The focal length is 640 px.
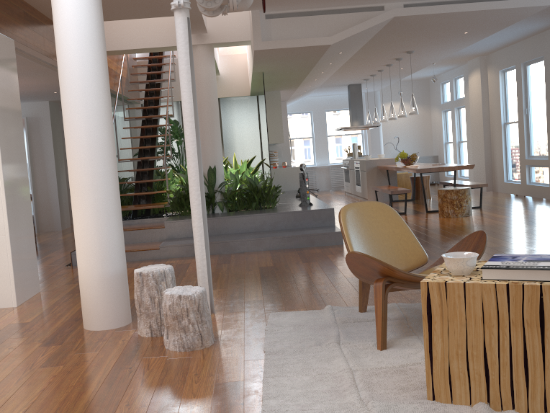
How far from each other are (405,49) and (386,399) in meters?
7.92

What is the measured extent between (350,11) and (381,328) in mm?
4908

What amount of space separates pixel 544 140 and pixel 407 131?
615cm

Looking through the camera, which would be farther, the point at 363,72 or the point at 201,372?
the point at 363,72

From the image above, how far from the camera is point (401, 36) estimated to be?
8.60 meters

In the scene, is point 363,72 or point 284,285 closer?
point 284,285

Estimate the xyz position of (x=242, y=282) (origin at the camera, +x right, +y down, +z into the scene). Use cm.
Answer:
(-28, 66, 552)

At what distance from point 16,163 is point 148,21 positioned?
346 centimetres

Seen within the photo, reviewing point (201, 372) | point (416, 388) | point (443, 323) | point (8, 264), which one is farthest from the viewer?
point (8, 264)

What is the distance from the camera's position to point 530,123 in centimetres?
1126

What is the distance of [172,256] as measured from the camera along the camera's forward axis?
23.7 feet

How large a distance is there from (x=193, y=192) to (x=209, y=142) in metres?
4.05

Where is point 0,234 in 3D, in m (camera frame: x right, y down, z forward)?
(-2.24, 0.23, 5.16)

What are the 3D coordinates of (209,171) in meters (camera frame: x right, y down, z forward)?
(-0.85, -0.45, 8.23)

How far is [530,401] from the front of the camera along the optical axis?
8.19 feet

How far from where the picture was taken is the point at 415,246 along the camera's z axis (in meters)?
4.03

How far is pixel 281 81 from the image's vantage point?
34.6ft

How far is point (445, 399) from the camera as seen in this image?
2648 millimetres

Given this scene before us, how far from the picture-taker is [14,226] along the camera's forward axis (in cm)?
530

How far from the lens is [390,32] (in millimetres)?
8199

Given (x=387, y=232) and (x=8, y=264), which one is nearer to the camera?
(x=387, y=232)

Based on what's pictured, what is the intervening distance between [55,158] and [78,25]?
7878 mm

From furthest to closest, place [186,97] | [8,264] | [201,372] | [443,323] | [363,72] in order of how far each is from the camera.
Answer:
[363,72]
[8,264]
[186,97]
[201,372]
[443,323]
